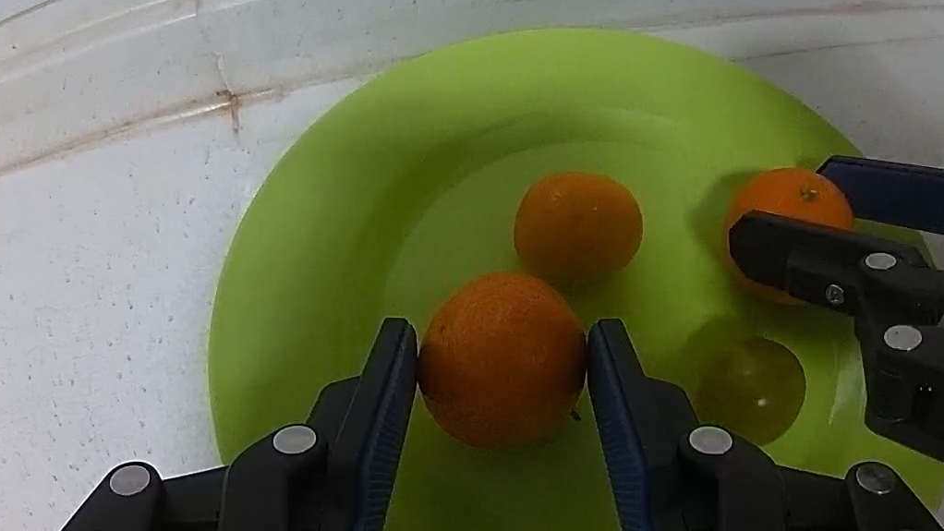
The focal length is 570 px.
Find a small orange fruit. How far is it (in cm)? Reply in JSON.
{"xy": [500, 373], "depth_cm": 10.3}
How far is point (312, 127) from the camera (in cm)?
16.9
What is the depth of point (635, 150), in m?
0.187
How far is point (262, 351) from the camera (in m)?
0.129
